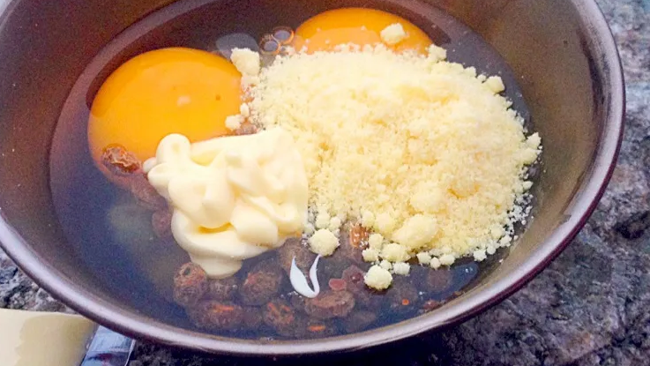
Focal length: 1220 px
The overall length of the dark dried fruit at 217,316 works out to 1.3 centimeters.
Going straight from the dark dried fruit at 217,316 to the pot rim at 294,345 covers 4.5 centimeters.
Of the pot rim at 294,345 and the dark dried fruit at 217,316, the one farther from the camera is the dark dried fruit.
